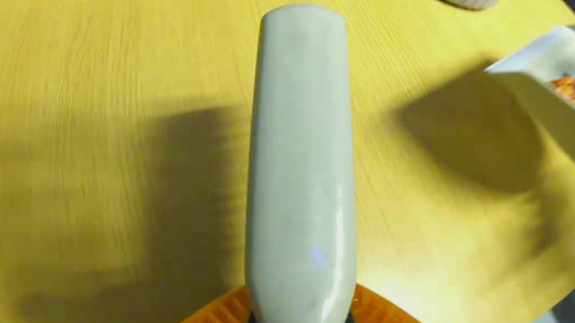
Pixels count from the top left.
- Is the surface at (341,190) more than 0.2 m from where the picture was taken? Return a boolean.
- false
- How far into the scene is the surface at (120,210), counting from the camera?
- About 0.211 m.
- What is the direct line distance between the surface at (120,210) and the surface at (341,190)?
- It comes to 0.159 m.
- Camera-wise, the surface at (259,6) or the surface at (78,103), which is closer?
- The surface at (78,103) is closer.
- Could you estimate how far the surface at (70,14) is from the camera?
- Estimated at 0.262 m.
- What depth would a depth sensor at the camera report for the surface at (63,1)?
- About 0.266 m.
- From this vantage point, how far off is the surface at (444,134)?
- Roughly 0.276 m from the viewpoint.
